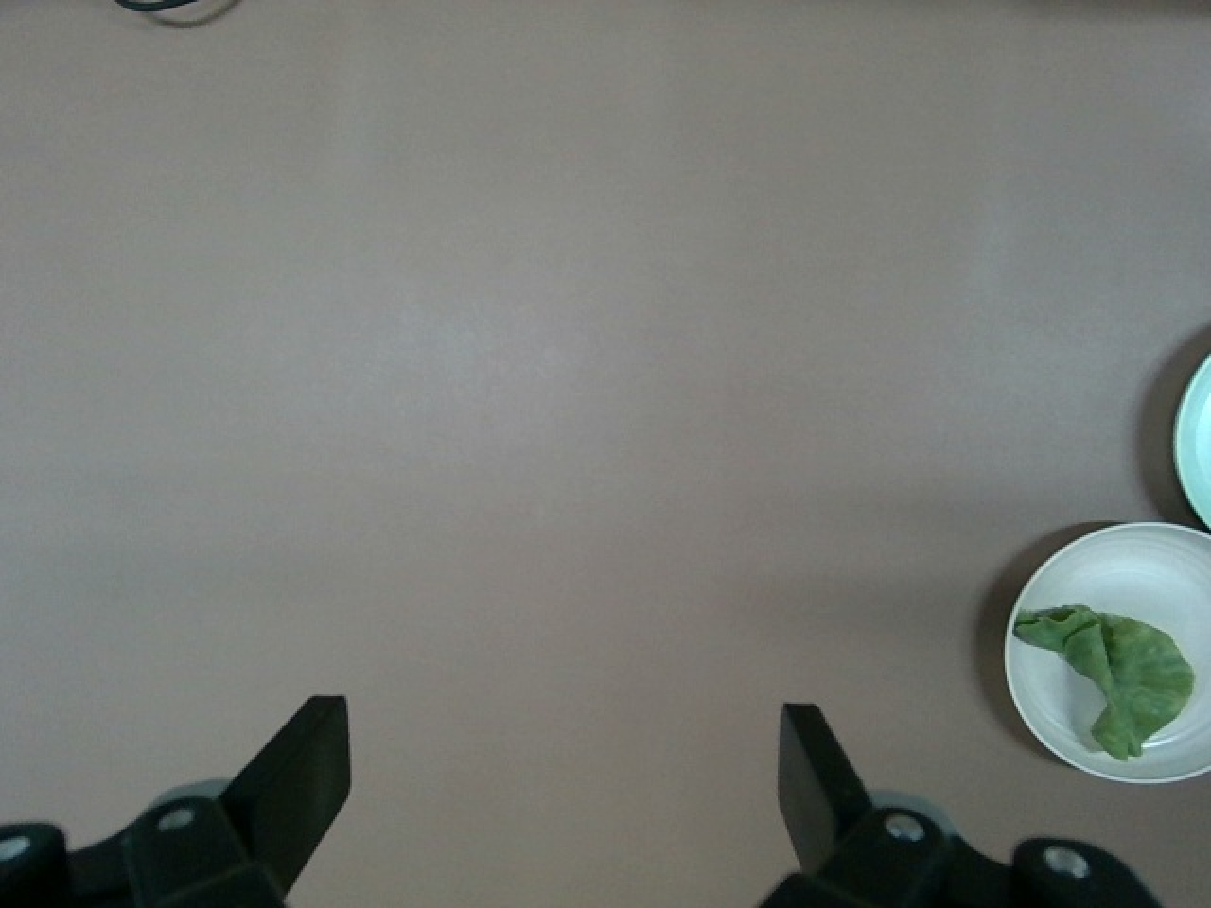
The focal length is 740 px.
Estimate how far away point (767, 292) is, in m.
0.578
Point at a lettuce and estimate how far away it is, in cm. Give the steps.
Pixel: (1132, 661)
Opposite edges: (1070, 606), (1163, 727)
Size in the image = √((1163 - 1070)² + (727 - 606)²) = 153 px
Real size ≈ 10.9 cm
Distance from the camera = focal length × real size / size in the image = 740 × 10.9 / 153 = 52.7 cm
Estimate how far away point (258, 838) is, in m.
0.114
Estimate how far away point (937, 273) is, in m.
0.564
